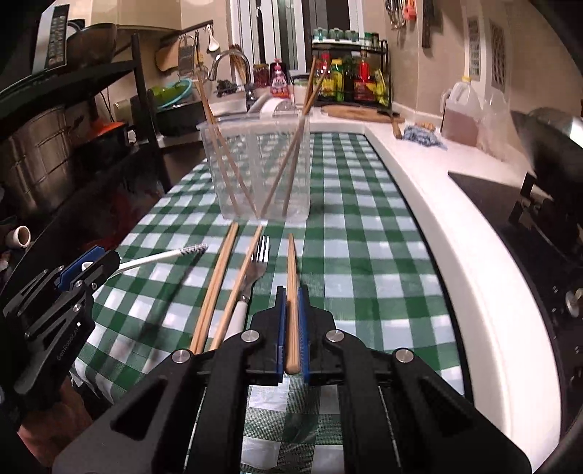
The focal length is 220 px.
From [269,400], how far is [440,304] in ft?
0.66

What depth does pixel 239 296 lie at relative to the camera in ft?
0.74

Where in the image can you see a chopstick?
(292, 292)

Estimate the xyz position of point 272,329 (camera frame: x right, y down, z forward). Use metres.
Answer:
(-0.008, 0.037, 0.087)

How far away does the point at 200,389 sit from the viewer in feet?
0.21

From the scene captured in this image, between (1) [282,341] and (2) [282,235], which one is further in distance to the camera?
(2) [282,235]

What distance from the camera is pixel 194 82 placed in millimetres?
1011

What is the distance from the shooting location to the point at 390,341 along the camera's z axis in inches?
7.07

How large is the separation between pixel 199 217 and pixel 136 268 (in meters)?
0.14

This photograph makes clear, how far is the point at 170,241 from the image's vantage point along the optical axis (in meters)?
0.31

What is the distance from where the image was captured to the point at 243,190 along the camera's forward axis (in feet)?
1.01

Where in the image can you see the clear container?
(261, 168)

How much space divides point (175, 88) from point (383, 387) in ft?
4.45

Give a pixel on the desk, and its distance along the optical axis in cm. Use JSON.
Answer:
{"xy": [364, 237], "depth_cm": 29.5}

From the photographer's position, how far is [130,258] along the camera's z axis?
11.25 inches

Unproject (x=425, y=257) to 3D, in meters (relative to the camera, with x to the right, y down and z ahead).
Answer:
(0.176, 0.025, 0.256)

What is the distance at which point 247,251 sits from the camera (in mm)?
286

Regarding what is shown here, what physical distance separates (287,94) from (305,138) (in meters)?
1.02

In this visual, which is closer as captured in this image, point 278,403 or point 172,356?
point 172,356

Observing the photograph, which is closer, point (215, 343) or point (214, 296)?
point (215, 343)
